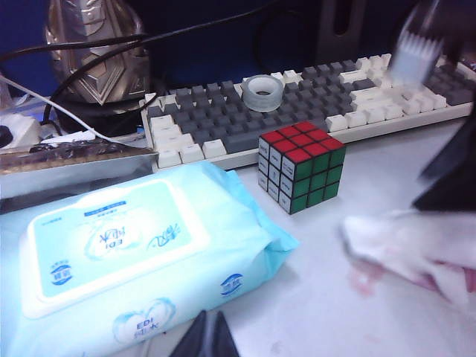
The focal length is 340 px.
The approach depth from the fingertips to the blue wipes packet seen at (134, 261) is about 9 centimetres.
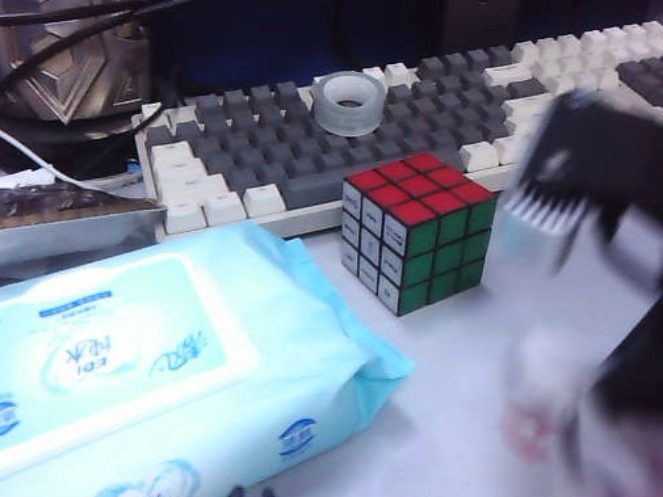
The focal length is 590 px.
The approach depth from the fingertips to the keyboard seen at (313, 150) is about 30 centimetres.
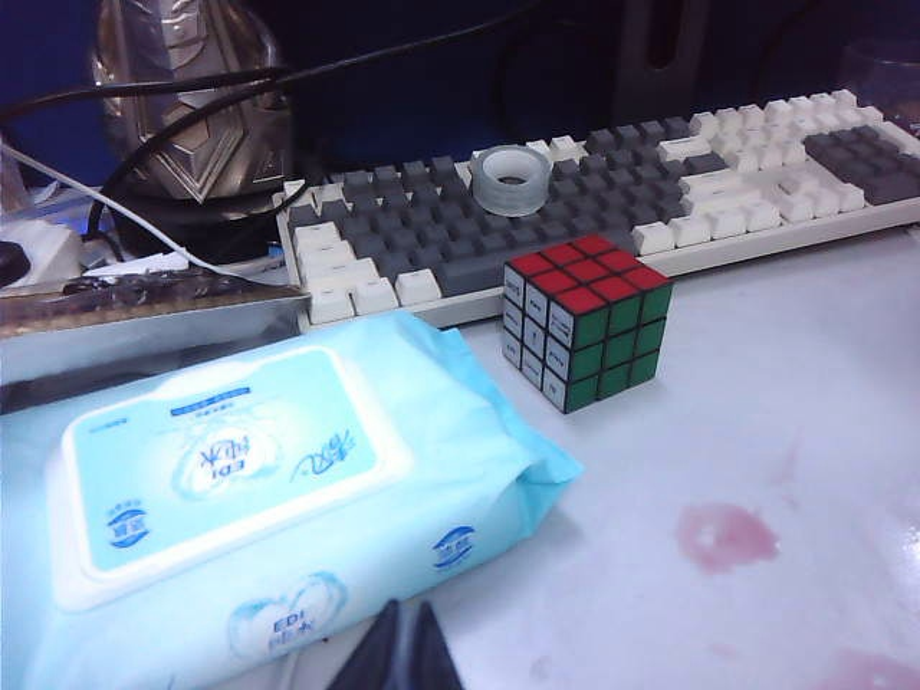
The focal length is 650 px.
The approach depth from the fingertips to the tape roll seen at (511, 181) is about 35 centimetres.
